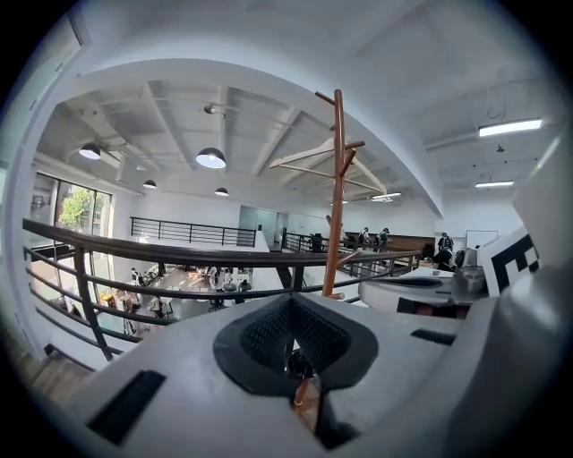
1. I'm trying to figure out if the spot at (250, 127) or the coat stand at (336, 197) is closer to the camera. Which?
The coat stand at (336, 197)
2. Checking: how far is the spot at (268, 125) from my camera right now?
3.24 metres
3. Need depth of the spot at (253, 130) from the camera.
3.44 metres
